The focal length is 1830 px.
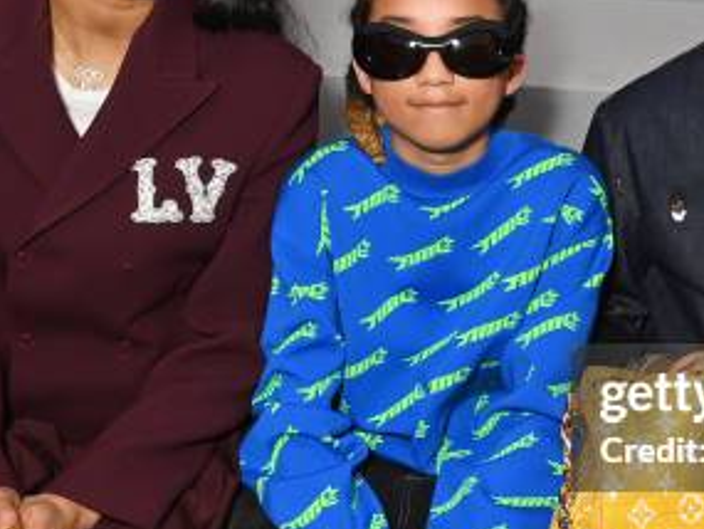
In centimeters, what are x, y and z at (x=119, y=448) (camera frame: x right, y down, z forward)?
(-24, 19, 188)

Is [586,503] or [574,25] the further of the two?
[574,25]

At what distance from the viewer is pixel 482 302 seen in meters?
1.85

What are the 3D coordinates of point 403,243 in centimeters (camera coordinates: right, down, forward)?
(5, -2, 188)

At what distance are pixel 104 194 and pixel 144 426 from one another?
0.80ft

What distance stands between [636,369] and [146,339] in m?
0.58

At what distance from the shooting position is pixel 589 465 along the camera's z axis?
63.7 inches

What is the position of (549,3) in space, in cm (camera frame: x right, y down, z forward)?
(32, -43, 298)

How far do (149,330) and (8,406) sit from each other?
0.58 feet

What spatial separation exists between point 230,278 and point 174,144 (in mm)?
153

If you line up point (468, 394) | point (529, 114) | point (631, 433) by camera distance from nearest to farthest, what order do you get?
1. point (631, 433)
2. point (468, 394)
3. point (529, 114)

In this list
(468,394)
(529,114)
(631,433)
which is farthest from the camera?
(529,114)

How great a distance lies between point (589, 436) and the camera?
162 cm

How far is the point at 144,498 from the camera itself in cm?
185

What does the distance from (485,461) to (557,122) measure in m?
0.86

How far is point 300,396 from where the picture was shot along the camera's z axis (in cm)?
187

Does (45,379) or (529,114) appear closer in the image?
(45,379)

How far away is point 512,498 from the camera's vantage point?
1.78 m

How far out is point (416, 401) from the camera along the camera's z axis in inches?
73.8

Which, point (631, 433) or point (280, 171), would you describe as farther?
point (280, 171)

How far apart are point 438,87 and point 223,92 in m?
0.27

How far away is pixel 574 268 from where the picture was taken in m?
1.86

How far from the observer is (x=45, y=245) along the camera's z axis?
1.92 m
